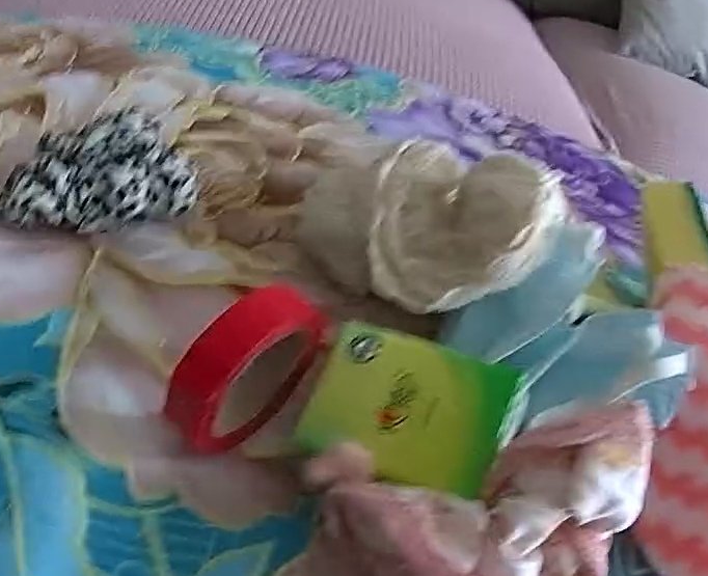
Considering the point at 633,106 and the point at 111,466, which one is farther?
the point at 633,106

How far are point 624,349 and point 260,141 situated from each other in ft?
0.699

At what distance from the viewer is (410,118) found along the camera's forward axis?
398 mm

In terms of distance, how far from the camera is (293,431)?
0.191 m

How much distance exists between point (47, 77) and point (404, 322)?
25.9 centimetres

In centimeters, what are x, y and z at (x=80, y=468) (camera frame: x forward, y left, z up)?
(17.5, 8.2, -5.4)

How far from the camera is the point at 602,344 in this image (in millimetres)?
207

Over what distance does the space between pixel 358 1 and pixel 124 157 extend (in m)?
0.413

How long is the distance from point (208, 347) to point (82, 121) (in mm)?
199

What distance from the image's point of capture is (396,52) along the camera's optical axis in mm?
503

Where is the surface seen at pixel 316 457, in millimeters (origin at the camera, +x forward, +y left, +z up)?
(171, 10, -46)

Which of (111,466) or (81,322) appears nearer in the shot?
(111,466)

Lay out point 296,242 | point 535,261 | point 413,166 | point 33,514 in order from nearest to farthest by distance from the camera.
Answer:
point 33,514, point 535,261, point 413,166, point 296,242

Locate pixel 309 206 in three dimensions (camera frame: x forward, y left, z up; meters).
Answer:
(0.265, 0.017, 0.034)

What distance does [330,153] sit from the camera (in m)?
0.344

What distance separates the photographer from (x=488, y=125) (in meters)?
0.424

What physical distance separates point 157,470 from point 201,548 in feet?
0.099

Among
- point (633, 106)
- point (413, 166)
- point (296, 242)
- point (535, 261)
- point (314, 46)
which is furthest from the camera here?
point (633, 106)

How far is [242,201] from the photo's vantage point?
0.286 metres

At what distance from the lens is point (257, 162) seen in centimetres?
31.7

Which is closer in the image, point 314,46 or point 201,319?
point 201,319

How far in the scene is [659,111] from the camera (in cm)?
62.5

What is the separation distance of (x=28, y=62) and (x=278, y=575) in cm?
34.8
